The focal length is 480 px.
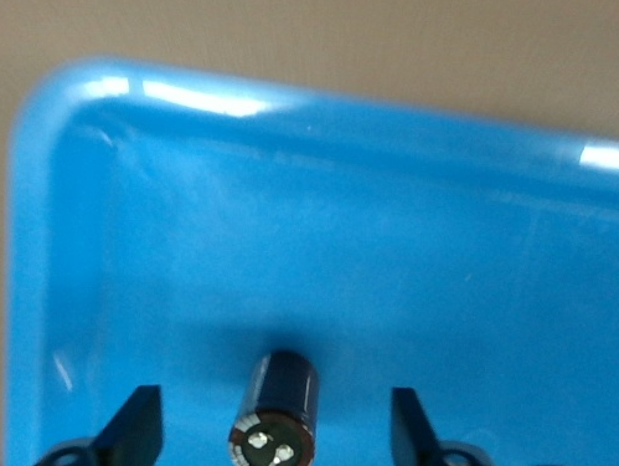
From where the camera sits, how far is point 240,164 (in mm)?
188

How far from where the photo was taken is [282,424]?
0.159 meters

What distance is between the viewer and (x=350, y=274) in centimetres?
19.6

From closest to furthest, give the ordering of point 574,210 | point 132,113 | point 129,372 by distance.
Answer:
1. point 132,113
2. point 574,210
3. point 129,372

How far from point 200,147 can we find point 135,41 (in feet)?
0.150

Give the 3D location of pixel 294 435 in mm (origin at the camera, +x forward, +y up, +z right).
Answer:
(159, -68, -5)

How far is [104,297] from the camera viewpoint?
201mm

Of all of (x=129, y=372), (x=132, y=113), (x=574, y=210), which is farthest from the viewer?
(x=129, y=372)

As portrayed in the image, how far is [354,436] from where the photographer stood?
0.692 feet

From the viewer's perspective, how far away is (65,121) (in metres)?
0.158

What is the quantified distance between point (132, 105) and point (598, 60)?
0.542ft

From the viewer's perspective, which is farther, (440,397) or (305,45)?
(440,397)

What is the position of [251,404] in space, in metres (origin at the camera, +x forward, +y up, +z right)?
(0.167, -0.060, -0.020)

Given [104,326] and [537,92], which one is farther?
[104,326]

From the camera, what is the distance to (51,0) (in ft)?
0.590

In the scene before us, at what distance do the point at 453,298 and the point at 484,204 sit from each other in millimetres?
40

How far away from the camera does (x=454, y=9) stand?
0.174 m

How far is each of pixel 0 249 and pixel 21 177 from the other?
58 mm

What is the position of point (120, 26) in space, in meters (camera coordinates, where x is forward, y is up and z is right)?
(0.181, 0.078, -0.071)

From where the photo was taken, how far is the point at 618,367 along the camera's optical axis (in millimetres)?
199

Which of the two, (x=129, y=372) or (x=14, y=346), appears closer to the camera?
(x=14, y=346)

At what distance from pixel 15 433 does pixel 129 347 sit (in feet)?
0.169

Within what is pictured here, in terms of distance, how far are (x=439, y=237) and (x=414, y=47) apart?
0.072 meters
